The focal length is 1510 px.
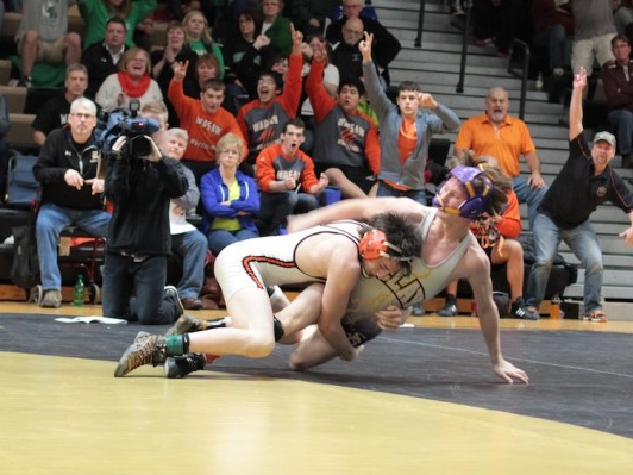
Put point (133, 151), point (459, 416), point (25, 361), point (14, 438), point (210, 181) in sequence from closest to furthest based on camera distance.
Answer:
1. point (14, 438)
2. point (459, 416)
3. point (25, 361)
4. point (133, 151)
5. point (210, 181)

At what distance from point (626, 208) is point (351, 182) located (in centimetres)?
222

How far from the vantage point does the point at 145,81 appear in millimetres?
12209

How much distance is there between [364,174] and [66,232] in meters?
2.94

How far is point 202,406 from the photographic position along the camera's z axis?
537 centimetres

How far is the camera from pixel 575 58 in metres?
15.5

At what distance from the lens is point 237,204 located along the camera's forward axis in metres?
11.3

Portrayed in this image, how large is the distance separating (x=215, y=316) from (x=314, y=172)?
2.63m

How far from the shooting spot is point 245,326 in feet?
20.3

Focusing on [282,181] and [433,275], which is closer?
[433,275]

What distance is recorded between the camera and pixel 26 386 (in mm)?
5801

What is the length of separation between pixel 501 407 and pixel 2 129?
676 cm

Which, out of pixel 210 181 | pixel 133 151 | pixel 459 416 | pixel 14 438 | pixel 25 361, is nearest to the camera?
pixel 14 438

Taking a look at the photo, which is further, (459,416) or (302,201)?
(302,201)

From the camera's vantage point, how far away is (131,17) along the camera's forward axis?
1361 centimetres

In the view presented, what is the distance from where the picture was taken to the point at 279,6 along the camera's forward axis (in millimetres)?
13920

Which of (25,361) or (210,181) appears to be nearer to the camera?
(25,361)

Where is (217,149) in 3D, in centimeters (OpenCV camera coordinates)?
(-75, -66, 1135)

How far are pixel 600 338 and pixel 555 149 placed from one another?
523 centimetres

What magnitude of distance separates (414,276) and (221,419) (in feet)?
4.88

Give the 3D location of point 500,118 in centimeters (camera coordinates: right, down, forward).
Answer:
(156, -101, 1282)

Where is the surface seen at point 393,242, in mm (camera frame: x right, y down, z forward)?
(310, 19, 6096)

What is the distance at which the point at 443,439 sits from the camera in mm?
4843
